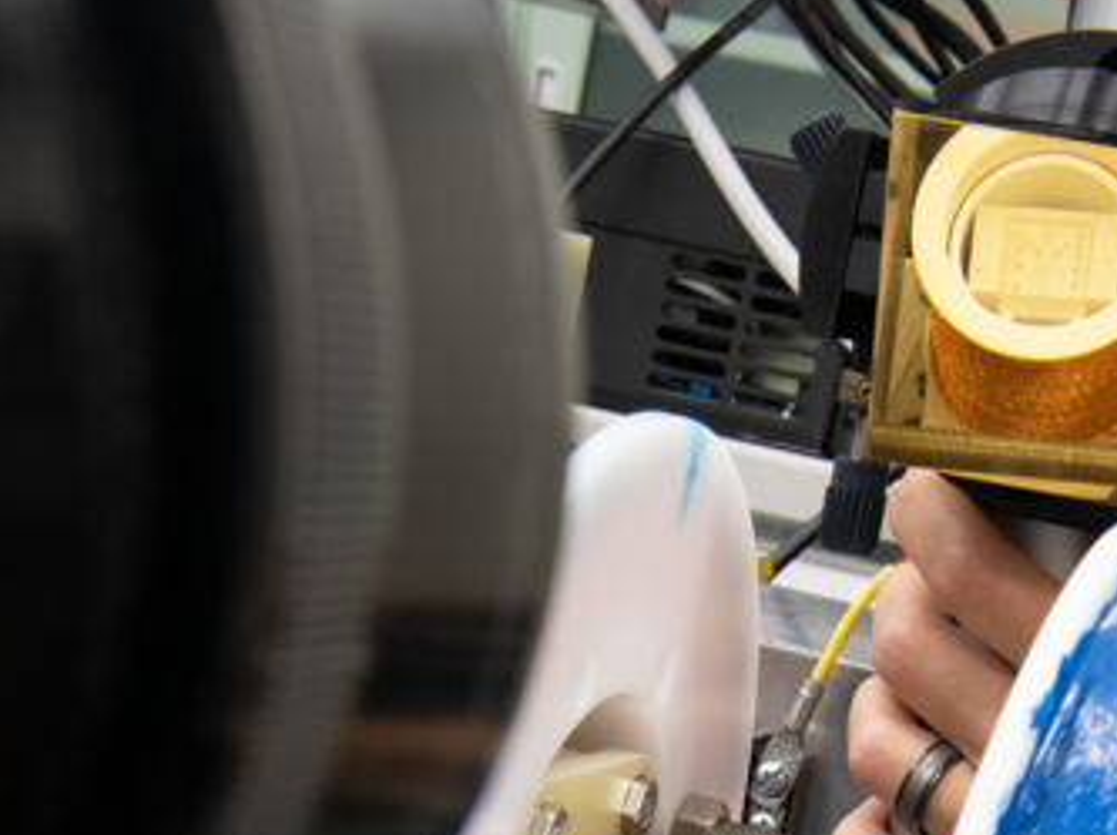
1. The copper wire coil at pixel (1048, 383) — depth (centimetres)?
around 37.7 cm
2. In three-dimensional space, how far apart are the copper wire coil at pixel (1048, 383) and the gold-plated cube at pixel (1048, 310) (centimetres)?
around 1.4 cm
3. between the surface at (327, 189) and the gold-plated cube at pixel (1048, 310) which is further from camera
the gold-plated cube at pixel (1048, 310)
